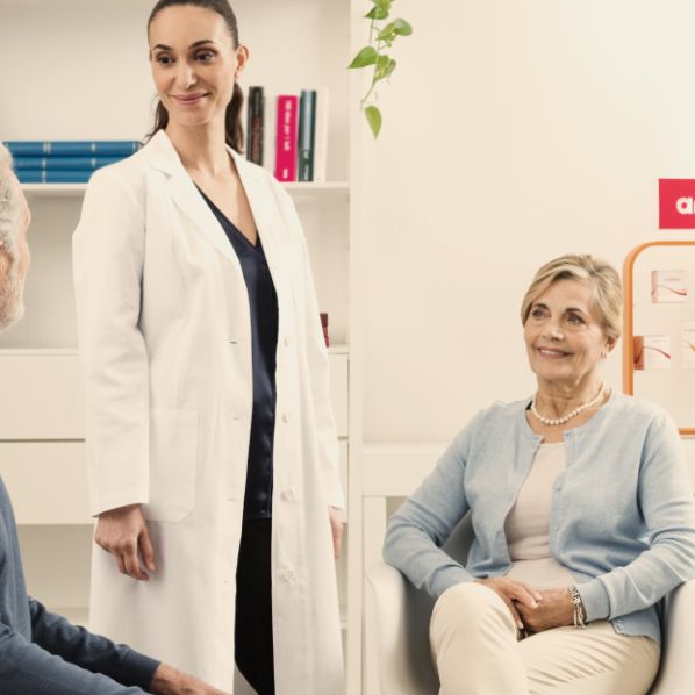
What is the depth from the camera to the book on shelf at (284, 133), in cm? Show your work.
Edges: (287, 94), (284, 182)
Real span across the line of sight: about 21.3 cm
Span in the image = sqrt((287 - 284)^2 + (182 - 94)^2) = 88 px
Focal length: about 1580 px
Depth = focal length * real span / span in the image = 1580 * 21.3 / 88 = 382.4 cm
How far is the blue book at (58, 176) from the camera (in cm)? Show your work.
Edges: (16, 176), (91, 176)
Real span across the line of sight: about 17.8 cm
Span in the image = 91 - 16 = 75 px
Depth = focal length * real span / span in the image = 1580 * 17.8 / 75 = 375.0 cm
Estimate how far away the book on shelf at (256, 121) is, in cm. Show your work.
Edges: (256, 85), (256, 163)
Real span across the line of sight: about 18.7 cm
Span in the image = 163 - 85 = 78 px
Depth = focal length * real span / span in the image = 1580 * 18.7 / 78 = 378.8 cm
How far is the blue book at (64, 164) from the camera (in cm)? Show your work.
Edges: (15, 159), (129, 157)
Real span across the line of sight: about 27.2 cm
Span in the image = sqrt((129 - 15)^2 + (159 - 157)^2) = 114 px
Depth = focal length * real span / span in the image = 1580 * 27.2 / 114 = 377.0 cm
